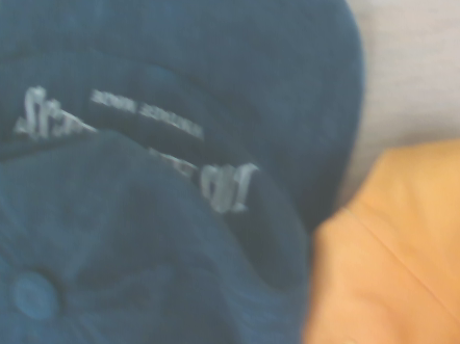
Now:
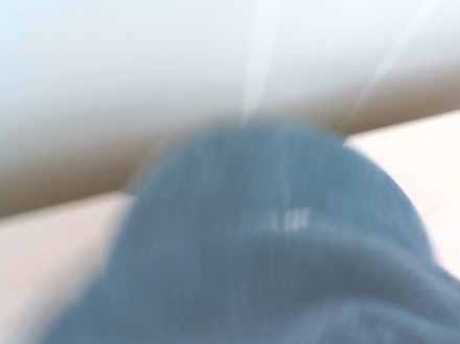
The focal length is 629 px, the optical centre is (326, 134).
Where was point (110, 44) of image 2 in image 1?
out of view
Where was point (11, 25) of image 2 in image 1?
out of view
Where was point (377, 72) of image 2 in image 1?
out of view
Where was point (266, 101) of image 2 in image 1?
out of view
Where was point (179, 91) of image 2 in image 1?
out of view
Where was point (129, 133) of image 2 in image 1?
out of view
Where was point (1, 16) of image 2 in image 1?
out of view
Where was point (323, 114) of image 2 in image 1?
out of view
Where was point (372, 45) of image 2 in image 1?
out of view
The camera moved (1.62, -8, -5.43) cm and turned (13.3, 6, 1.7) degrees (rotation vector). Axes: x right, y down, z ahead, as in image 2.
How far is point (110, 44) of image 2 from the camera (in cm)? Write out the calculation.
Match in image 1: out of view, so can't triangulate
Estimated depth ~ 37.9 cm
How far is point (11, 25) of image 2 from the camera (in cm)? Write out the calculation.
Match in image 1: out of view, so can't triangulate
Estimated depth ~ 34.7 cm
